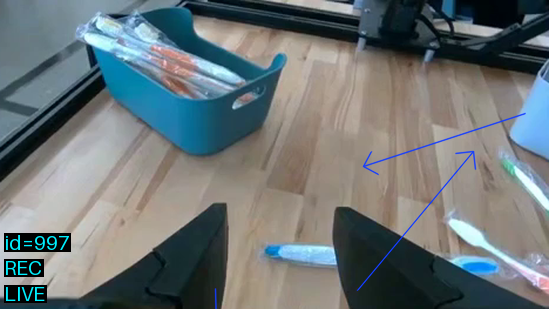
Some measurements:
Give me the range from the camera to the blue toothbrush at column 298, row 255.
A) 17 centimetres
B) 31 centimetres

B)

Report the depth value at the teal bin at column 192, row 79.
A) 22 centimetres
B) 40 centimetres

B)

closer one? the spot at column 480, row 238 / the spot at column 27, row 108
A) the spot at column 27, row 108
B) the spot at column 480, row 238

B)

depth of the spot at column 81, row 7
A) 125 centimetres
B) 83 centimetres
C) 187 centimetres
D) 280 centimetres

D)

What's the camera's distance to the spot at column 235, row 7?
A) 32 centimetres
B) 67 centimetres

B)

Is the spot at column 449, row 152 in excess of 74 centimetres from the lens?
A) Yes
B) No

B)

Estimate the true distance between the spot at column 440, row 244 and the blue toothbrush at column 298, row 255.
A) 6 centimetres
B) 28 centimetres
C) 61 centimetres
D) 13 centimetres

D)

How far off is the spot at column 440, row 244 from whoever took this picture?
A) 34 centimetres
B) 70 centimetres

A)

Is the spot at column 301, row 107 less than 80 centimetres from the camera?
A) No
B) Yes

B)

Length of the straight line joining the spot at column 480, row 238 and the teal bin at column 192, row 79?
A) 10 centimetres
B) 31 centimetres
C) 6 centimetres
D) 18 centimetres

B)

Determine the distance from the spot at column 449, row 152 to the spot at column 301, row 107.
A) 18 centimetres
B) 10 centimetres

A)

